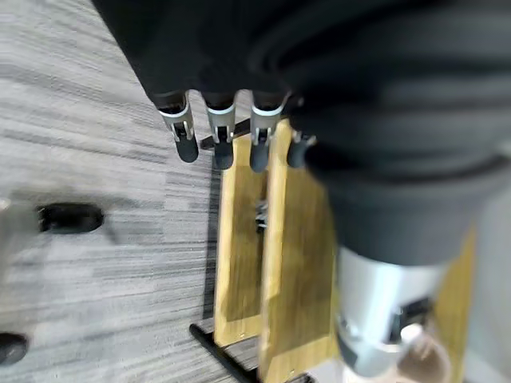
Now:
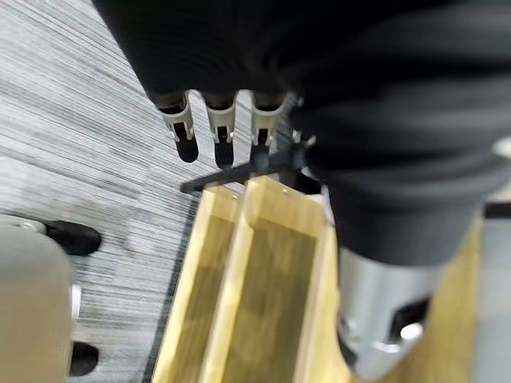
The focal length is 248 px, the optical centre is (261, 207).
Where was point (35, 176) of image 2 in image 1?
[72, 155]
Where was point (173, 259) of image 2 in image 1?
[208, 212]
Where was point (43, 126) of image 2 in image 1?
[65, 105]
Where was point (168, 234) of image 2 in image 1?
[199, 190]
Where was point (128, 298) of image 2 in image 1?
[177, 251]
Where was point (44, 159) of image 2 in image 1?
[75, 137]
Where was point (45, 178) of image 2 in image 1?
[81, 155]
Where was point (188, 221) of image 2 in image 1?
[213, 176]
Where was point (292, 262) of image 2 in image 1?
[318, 196]
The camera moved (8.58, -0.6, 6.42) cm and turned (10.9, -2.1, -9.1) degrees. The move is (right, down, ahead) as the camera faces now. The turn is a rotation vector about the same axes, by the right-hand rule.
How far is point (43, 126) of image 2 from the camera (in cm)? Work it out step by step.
Match in image 1: (65, 105)
Lens distortion: small
Without the rotation = (65, 105) rotated by (-10.9, 2.1, 9.1) degrees = (105, 133)
Shift in x = 105 - 43 = 62 px
Pixels from centre = 105 - 261 = -156 px
Depth = (focal length * move right - pixels from centre * move ahead) / shift = (248 * 8.58 - (-156) * 6.42) / 62 = (2127.84 - (-1001.52)) / 62 = 3129.36 / 62 = 50.5 cm
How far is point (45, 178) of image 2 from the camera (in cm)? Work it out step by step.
Match in image 1: (81, 155)
Lens distortion: small
Without the rotation = (81, 155) rotated by (-10.9, 2.1, 9.1) degrees = (106, 178)
Shift in x = 106 - 45 = 61 px
Pixels from centre = 106 - 261 = -155 px
Depth = (focal length * move right - pixels from centre * move ahead) / shift = (248 * 8.58 - (-155) * 6.42) / 61 = (2127.84 - (-995.1)) / 61 = 3122.94 / 61 = 51.2 cm
